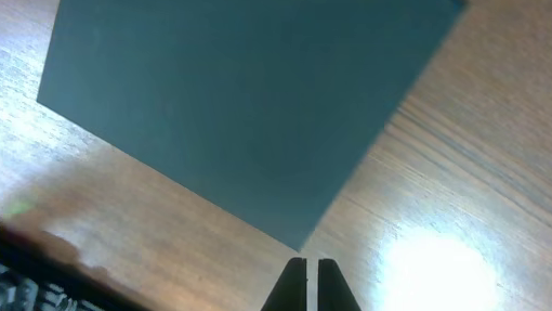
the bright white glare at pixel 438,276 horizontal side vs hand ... right
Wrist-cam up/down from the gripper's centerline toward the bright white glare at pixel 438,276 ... down
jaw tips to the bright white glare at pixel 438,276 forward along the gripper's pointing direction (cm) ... 17.6
